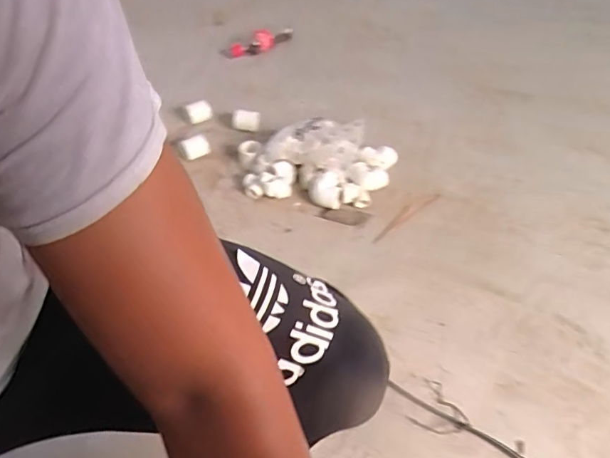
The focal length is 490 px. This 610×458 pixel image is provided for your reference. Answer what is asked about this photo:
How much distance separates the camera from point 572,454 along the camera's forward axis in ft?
2.188

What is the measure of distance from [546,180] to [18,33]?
1.095m

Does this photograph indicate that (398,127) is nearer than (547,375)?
No

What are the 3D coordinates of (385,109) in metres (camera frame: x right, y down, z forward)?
(0.183, -0.272, 1.119)

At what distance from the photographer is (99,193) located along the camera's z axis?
0.704 feet

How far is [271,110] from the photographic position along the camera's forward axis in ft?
4.157

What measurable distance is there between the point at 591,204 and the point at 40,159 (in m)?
1.003

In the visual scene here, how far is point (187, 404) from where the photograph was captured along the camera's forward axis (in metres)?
0.270

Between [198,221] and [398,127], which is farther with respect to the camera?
[398,127]

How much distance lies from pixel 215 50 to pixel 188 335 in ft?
4.178

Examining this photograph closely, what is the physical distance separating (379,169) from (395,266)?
211 mm

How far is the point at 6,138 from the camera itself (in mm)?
193

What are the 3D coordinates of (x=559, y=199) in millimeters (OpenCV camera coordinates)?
(508, -58, 980)

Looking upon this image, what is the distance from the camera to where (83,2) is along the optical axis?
19.8 centimetres

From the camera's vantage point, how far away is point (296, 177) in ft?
3.230

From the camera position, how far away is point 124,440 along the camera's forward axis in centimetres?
64.4

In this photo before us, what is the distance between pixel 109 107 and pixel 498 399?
2.274 feet

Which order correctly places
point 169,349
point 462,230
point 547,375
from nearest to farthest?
point 169,349
point 547,375
point 462,230

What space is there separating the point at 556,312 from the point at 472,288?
0.453ft

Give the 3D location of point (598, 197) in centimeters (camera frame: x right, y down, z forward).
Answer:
(57.9, -6.2, 96.5)

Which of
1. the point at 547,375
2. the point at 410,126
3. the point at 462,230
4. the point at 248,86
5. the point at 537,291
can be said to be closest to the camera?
the point at 547,375

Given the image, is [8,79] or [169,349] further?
[169,349]

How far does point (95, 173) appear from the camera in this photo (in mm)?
213
